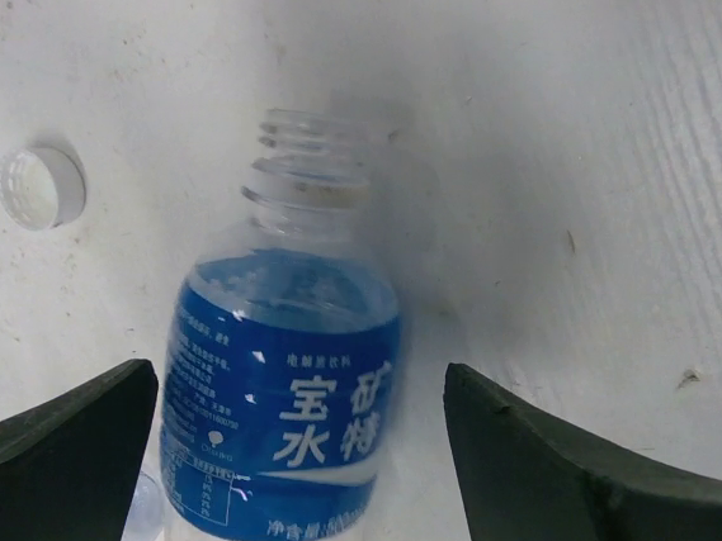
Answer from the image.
**Question:** sideways move needed to align with the white cap located at [41, 183] in mm?
**Answer:** For the white cap located at [41, 183]: 99mm to the left.

**Question:** Could you tell me how far to the left or right the Pocari Sweat bottle is from the fingers in mm?
**Answer:** Around 2mm to the left.

**Question:** In this picture, how far from the camera is the white cap located at [41, 183] in mm?
**Answer:** 205mm.

